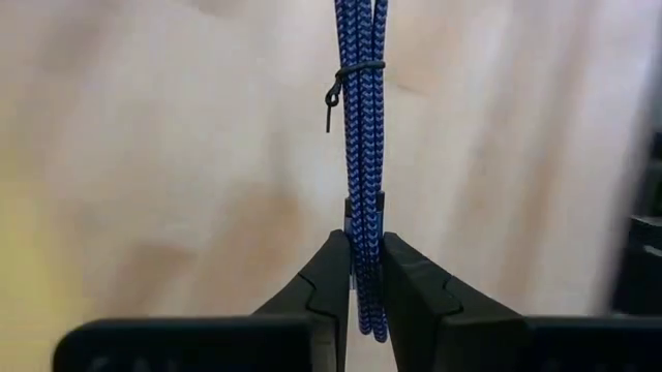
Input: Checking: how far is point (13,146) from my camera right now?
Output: about 16.5 cm
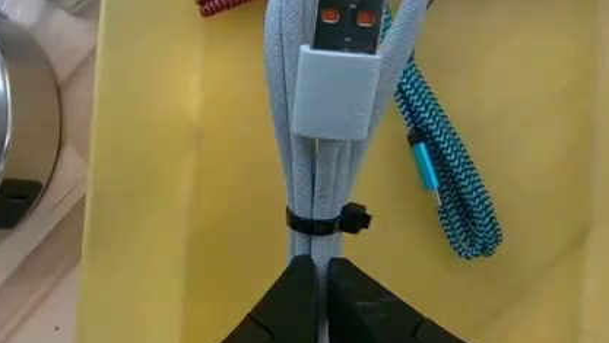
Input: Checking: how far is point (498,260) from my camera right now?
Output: about 19.6 cm
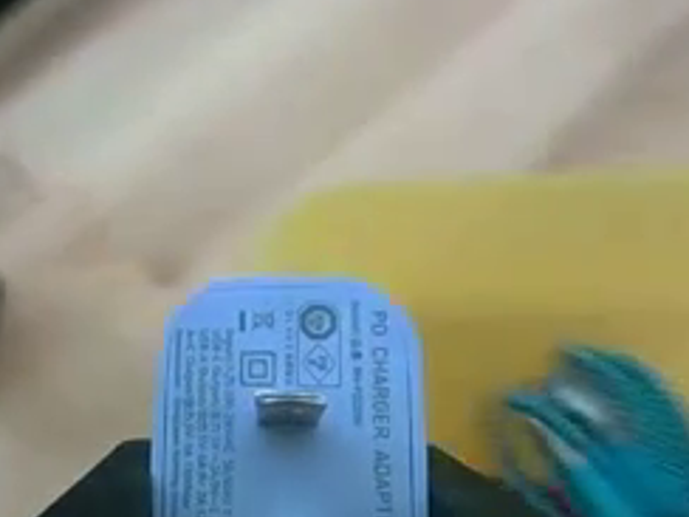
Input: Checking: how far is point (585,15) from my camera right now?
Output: about 24.2 cm
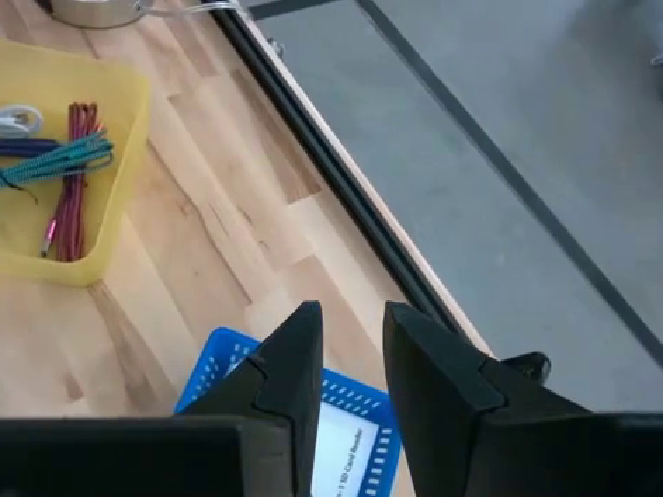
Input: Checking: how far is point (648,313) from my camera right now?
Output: about 160.0 cm
